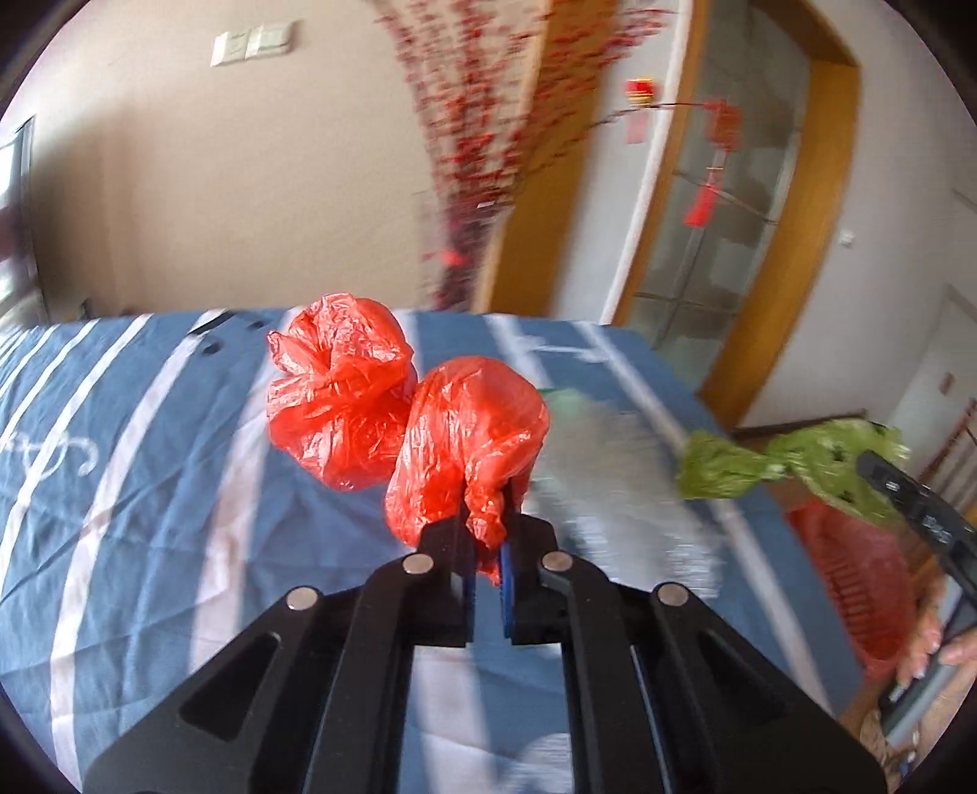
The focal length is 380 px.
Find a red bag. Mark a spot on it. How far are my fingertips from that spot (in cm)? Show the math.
Where the fingertips would meet: at (485, 497), depth ≈ 13.1 cm
Red bag: at (468, 440), depth ≈ 10.9 cm
Ahead = object depth - fingertip depth = 10.9 - 13.1 = -2.2 cm
Right of the fingertips ≈ -0.5 cm
Down from the fingertips ≈ -2.3 cm
Total distance = sqrt(ahead^2 + right^2 + down^2) = sqrt((-2.2)^2 + (-0.5)^2 + (-2.3)^2) = 3.2 cm
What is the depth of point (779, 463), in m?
0.201
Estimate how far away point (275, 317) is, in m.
0.402
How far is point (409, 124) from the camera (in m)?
0.597
